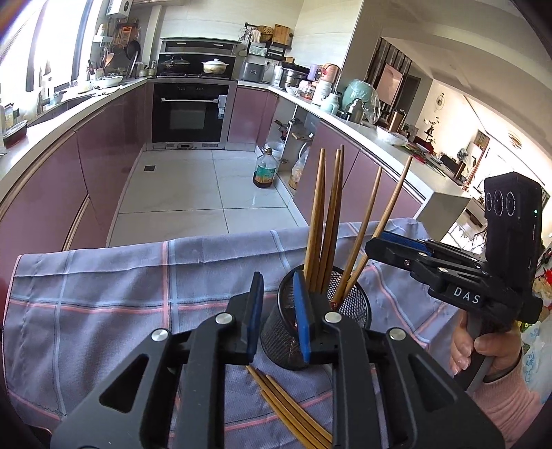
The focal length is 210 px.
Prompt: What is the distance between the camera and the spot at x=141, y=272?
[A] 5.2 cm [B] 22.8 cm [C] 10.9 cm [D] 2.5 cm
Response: [B] 22.8 cm

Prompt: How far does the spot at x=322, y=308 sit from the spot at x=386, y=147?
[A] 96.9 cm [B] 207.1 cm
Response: [A] 96.9 cm

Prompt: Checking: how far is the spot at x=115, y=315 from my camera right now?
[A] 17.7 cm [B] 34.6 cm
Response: [A] 17.7 cm

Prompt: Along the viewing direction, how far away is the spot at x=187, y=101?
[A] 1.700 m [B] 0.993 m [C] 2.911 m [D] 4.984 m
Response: [A] 1.700 m

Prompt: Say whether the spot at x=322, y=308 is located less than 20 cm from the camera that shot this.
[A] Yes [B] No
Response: [A] Yes

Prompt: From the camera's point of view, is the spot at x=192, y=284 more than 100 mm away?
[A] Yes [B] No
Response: [A] Yes

